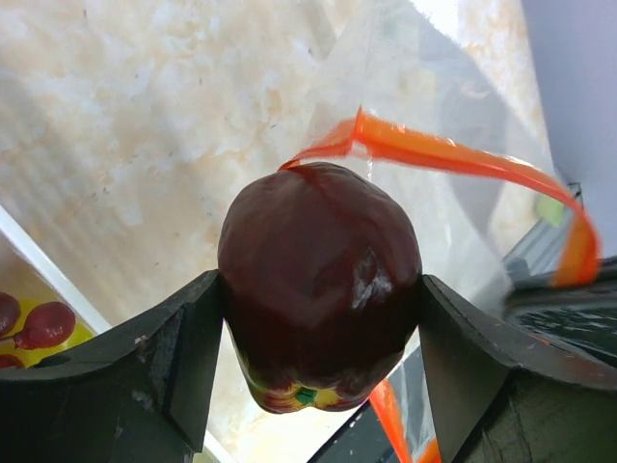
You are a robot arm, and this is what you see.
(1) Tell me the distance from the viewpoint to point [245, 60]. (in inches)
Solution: Close to 11.9 inches.
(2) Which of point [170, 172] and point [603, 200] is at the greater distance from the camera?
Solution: The more distant is point [603, 200].
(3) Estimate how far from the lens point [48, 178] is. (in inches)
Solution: About 9.2 inches.
